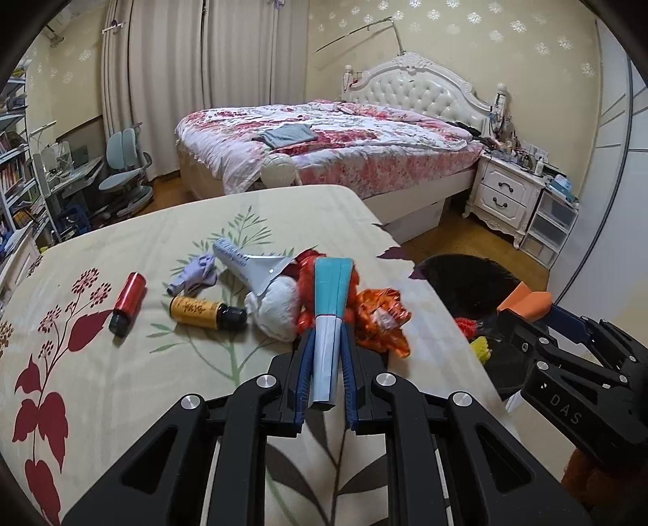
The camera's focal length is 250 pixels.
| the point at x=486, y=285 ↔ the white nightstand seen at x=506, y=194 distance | 58.2 inches |
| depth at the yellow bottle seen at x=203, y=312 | 7.3 inches |
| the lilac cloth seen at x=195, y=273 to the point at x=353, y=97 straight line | 118.3 inches |
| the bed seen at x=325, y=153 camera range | 27.7 inches |
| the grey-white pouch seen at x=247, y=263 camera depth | 8.2 inches |
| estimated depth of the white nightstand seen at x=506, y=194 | 53.7 inches |
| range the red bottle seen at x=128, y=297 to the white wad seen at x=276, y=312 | 6.4 inches |
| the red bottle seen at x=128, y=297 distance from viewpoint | 7.5 inches |
